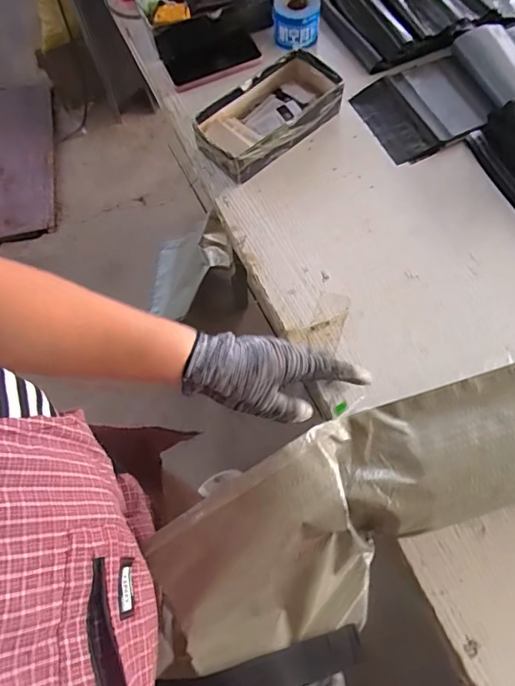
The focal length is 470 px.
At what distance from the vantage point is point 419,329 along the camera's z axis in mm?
619

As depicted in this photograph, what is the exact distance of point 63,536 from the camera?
0.268m

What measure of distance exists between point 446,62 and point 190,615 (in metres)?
0.860

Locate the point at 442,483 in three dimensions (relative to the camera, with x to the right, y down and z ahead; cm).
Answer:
(17.3, 13.1, 43.5)

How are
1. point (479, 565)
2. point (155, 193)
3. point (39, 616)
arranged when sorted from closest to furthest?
point (39, 616) < point (479, 565) < point (155, 193)

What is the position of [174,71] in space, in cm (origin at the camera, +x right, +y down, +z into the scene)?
(-14.8, -48.3, 82.8)

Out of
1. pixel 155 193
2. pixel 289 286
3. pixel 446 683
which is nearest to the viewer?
pixel 289 286

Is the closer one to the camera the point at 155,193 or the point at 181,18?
the point at 181,18

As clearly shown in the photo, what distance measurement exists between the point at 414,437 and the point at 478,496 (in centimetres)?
8.1

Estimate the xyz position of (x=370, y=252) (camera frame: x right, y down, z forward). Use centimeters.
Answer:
(15.7, -12.6, 64.6)

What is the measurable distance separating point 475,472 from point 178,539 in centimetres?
28.4

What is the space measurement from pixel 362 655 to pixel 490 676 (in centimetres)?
74.3

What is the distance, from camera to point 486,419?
454 mm

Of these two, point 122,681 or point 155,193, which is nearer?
point 122,681

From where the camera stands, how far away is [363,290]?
2.077 feet

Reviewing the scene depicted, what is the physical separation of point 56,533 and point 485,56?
87.9 cm

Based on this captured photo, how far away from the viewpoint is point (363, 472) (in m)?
0.447

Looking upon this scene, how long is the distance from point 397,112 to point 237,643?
738 millimetres

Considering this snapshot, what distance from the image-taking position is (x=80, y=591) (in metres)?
0.268

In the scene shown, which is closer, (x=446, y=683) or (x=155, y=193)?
(x=446, y=683)

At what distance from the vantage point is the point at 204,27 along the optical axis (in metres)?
0.784

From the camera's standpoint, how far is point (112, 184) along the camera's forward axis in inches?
69.77

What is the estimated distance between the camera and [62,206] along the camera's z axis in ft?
5.881
